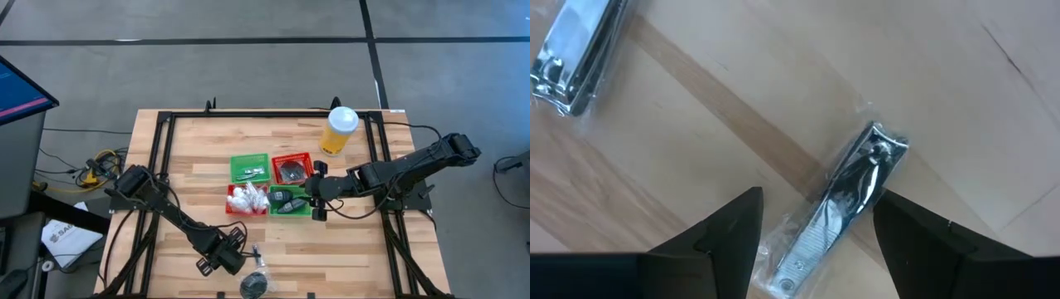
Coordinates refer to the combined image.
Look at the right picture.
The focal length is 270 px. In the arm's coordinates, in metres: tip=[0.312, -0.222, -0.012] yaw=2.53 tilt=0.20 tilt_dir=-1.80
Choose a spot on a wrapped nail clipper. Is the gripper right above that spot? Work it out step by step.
Wrapped nail clipper: pixel (838, 207)
Going straight down, the gripper lands at: (821, 199)
Gap right in the image ≈ 0.006 m
Gap up in the image ≈ 0.000 m
Image right, in the arm's axes = (cos(yaw), sin(yaw)) = (cos(2.53), sin(2.53)) = (-0.819, 0.574)
Image up, in the arm's axes = (-sin(yaw), cos(yaw)) = (-0.574, -0.819)
Move = gap right · image right + gap up · image up = 0.006 · (-0.819, 0.574) + 0.000 · (-0.574, -0.819) = (-0.005, 0.003) m
Target = tip + move = (0.312, -0.222) + (-0.005, 0.003) = (0.307, -0.219) m
Distance to move = √((-0.005)² + 0.003²) = 0.006 m
Lined up (within 0.02 m)? 0.006 < 0.02, so yes
